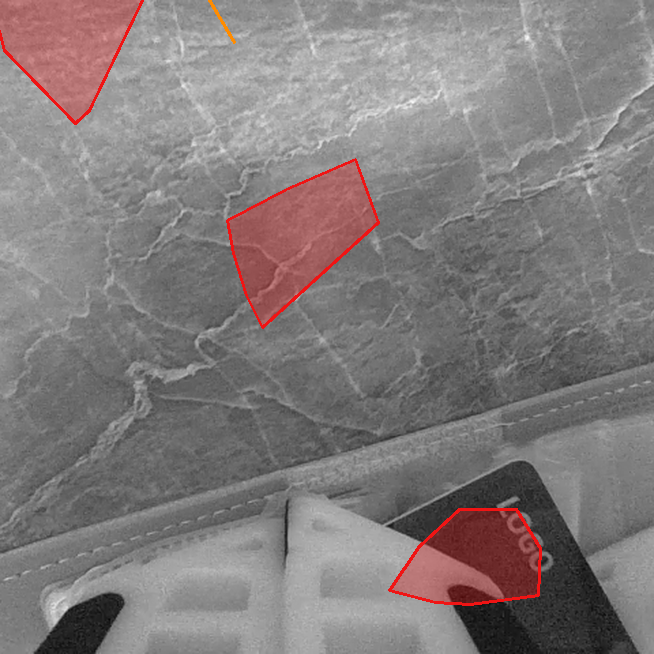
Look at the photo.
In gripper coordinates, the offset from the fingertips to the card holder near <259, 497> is 0.2 inches left, 0.1 inches up and 0.2 inches forward.
